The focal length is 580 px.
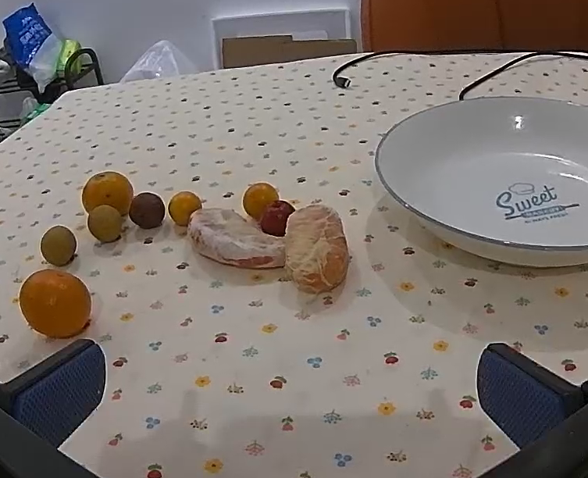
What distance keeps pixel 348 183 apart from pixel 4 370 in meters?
0.27

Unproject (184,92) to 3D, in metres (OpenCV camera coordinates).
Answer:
(-0.129, -0.172, 0.665)

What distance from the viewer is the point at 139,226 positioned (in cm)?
41.4

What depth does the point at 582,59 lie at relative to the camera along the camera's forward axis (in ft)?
2.00

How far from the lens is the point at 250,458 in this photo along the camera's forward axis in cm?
24.5

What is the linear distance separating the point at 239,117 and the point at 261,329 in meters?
0.31

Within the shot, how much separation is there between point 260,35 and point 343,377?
1.75 metres

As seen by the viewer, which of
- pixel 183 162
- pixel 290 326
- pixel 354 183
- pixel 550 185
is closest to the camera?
pixel 290 326

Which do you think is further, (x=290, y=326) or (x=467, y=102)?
(x=467, y=102)

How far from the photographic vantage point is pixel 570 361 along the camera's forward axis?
0.863 ft

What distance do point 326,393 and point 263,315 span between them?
0.07 metres

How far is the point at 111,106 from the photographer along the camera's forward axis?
0.66 metres

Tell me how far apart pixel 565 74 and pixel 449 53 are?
148 millimetres

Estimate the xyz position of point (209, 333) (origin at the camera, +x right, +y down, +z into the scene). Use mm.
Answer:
(-46, 52, 317)

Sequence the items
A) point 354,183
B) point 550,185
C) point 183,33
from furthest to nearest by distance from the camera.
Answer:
point 183,33 > point 354,183 > point 550,185

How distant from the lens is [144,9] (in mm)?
1887

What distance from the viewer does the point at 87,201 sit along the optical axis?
422mm

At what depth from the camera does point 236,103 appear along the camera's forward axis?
1.996ft

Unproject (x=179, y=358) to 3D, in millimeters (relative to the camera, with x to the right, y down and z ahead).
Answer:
(-61, 64, 303)

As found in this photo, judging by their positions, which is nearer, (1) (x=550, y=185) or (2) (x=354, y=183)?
(1) (x=550, y=185)

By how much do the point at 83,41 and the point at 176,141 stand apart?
171.5cm

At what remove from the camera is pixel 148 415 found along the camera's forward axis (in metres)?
0.27

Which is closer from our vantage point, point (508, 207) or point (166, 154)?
point (508, 207)
